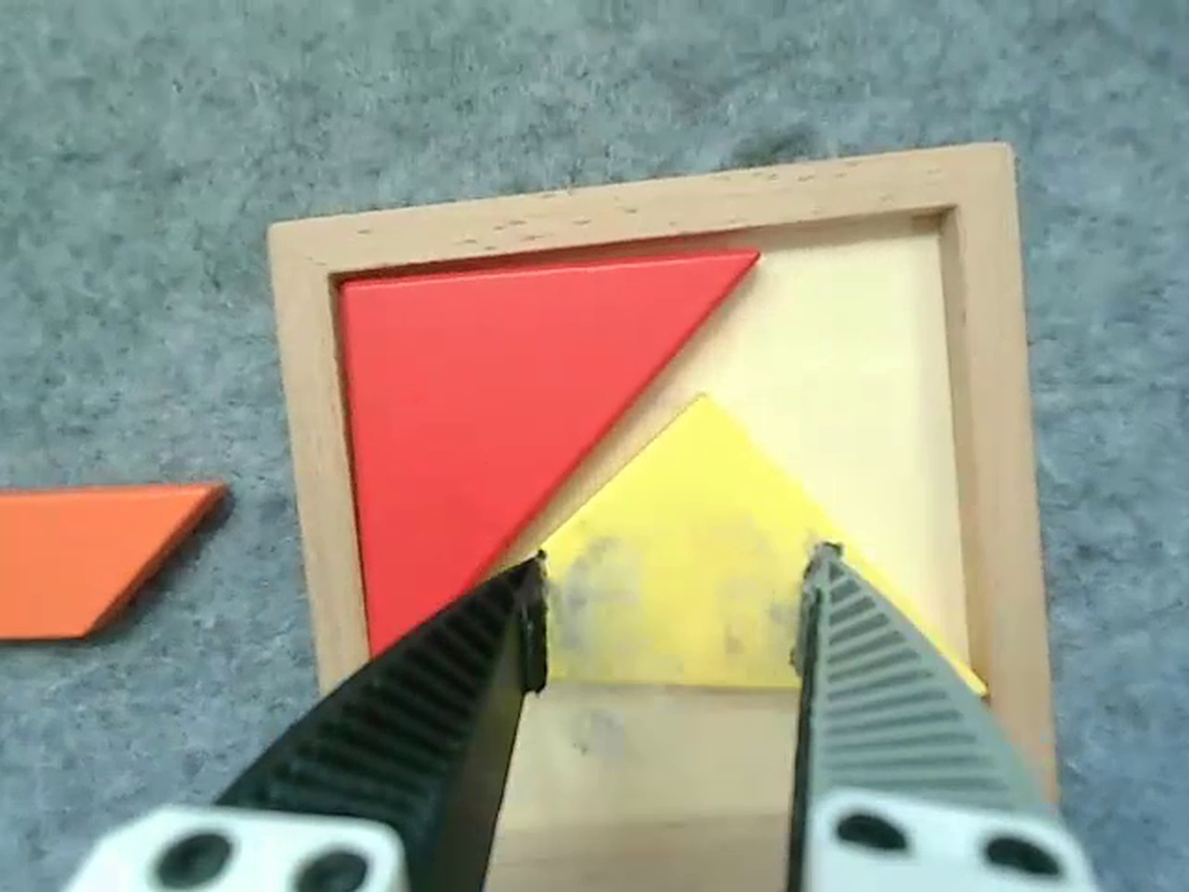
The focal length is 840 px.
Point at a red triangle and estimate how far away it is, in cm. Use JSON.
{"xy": [485, 381], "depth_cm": 14.0}
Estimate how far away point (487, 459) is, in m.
0.141
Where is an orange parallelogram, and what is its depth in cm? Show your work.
Location: (84, 554)
Endpoints: (110, 485), (116, 615)
Apparent size = √((116 - 110)² + (615 - 485)²) = 130 px
Actual size ≈ 2.3 cm
Distance = focal length × actual size / apparent size = 840 × 2.3 / 130 = 14.9 cm
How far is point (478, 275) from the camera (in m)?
0.139
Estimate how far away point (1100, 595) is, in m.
0.146
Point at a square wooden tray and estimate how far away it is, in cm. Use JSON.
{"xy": [307, 487], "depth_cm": 14.3}
